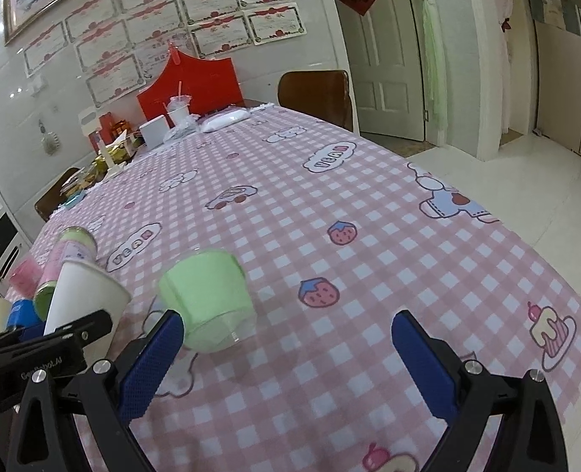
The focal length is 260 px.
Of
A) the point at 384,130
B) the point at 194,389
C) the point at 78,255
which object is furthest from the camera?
the point at 384,130

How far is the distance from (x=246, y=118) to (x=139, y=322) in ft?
2.032

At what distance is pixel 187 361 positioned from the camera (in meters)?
0.163

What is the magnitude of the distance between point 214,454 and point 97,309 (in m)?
0.129

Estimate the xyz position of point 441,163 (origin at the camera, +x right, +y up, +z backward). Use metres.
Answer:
(1.128, 0.545, -1.657)

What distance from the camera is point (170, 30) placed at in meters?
0.824

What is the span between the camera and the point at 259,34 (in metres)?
0.994

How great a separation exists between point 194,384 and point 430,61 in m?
2.199

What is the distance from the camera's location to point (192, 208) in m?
0.335

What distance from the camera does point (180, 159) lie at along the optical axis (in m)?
0.536

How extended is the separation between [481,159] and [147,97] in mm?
2191

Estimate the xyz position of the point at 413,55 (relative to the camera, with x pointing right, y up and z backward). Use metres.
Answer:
(0.958, 1.402, -1.496)

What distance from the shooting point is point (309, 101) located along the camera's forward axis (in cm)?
72.9

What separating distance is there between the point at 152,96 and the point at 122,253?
0.852m

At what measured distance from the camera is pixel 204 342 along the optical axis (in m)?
0.146

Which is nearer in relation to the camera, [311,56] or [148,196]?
[148,196]

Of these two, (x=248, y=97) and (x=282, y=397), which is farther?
(x=248, y=97)

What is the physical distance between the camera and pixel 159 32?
0.806m

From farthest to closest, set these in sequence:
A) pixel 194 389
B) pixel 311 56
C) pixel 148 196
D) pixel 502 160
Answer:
pixel 502 160 > pixel 311 56 > pixel 148 196 > pixel 194 389

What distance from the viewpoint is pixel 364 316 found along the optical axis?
0.163 metres

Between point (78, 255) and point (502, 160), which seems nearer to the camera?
point (78, 255)

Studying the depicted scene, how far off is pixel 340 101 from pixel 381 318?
62.9 centimetres

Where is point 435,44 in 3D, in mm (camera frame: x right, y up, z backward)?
(1052, 1391, -1284)
